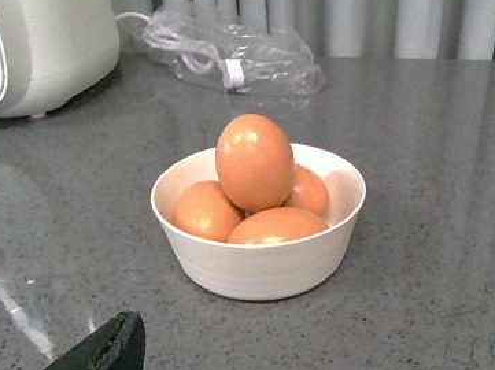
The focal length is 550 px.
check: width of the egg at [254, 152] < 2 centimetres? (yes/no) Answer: no
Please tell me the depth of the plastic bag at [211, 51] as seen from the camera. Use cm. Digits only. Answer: 61.8
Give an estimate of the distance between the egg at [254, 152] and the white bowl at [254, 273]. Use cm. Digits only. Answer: 6.2
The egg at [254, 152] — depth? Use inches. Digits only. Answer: 11.0
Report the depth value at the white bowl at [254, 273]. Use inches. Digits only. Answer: 10.7
